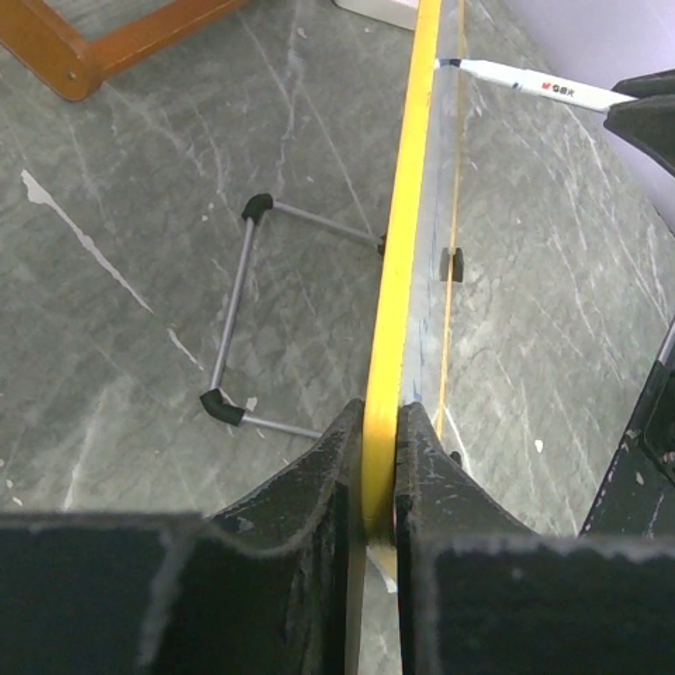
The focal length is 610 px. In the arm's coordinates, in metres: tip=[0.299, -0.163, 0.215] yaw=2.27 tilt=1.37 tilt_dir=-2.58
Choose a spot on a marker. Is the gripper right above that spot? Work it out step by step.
Marker: at (533, 83)
Spot straight below the gripper: (160, 519)
Offset right in the image ≈ 0.079 m
Offset up in the image ≈ 0.173 m
Image right, in the arm's axes = (cos(yaw), sin(yaw)) = (cos(2.27), sin(2.27)) = (-0.644, 0.765)
Image up, in the arm's axes = (-sin(yaw), cos(yaw)) = (-0.765, -0.644)
Move = offset right × image right + offset up × image up = 0.079 × (-0.644, 0.765) + 0.173 × (-0.765, -0.644) = (-0.183, -0.051) m
Goal = tip + move = (0.299, -0.163) + (-0.183, -0.051) = (0.116, -0.214) m
Length of the move = √((-0.183)² + (-0.051)²) = 0.190 m
Lined up (within 0.02 m)? 0.190 ≥ 0.02, so no
